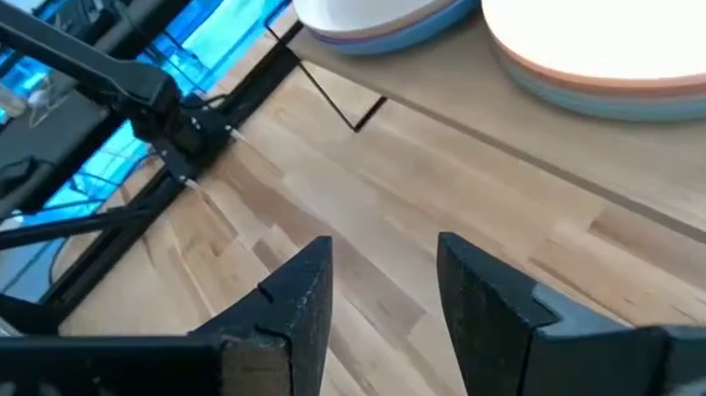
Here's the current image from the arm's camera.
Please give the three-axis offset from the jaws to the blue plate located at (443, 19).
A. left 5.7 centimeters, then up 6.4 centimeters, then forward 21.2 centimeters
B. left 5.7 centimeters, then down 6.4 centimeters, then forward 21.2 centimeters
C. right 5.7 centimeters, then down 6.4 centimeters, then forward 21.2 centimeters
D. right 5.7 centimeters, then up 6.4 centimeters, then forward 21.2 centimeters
D.
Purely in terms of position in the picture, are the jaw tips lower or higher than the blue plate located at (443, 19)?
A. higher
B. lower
B.
